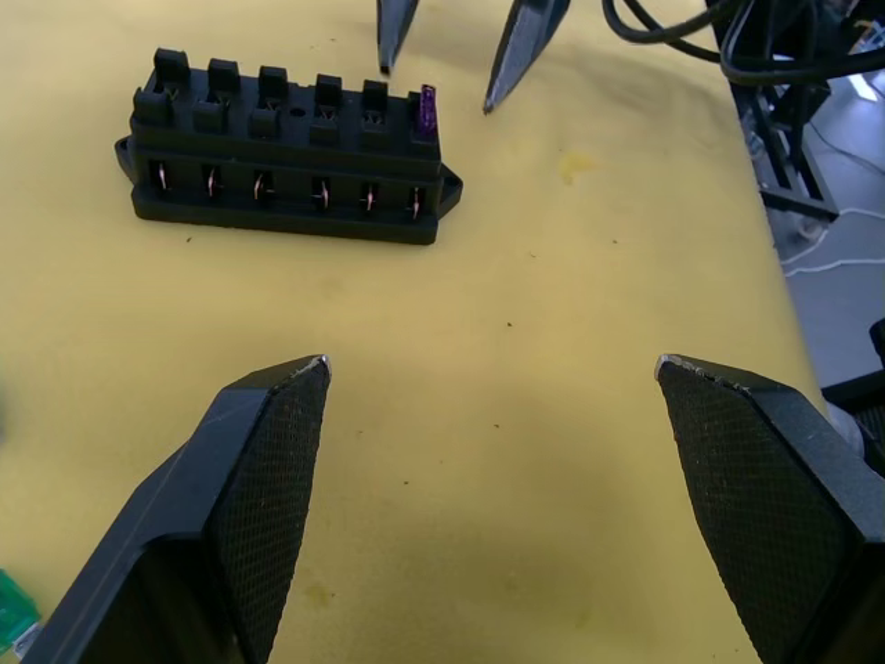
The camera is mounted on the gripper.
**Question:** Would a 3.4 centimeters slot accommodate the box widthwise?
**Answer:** No

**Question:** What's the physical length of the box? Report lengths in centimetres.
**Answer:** 8.5 centimeters

